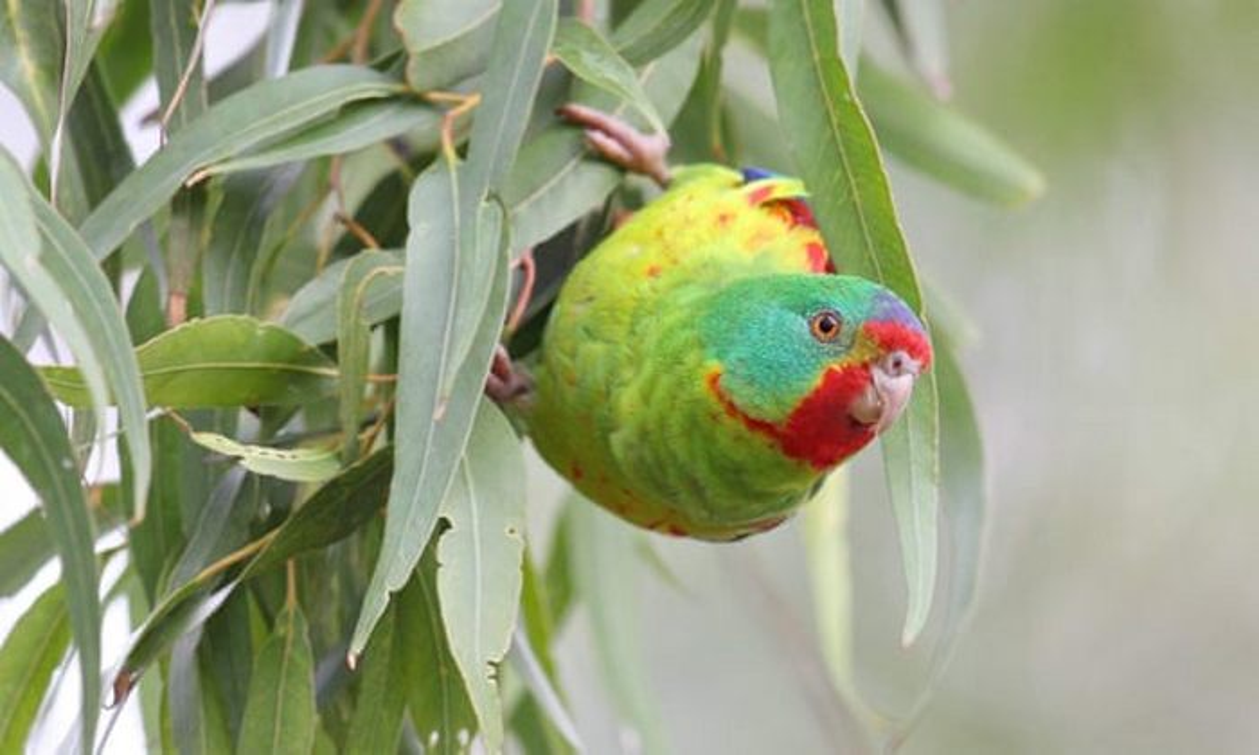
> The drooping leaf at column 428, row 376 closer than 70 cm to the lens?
yes
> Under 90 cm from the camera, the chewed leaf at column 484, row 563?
yes
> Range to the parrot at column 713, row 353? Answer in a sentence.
The depth of the parrot at column 713, row 353 is 52.5 cm.
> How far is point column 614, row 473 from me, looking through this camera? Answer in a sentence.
The camera sees point column 614, row 473 at a depth of 55.0 cm.
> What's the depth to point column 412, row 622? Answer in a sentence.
Measured from the camera, point column 412, row 622 is 53.3 cm away.
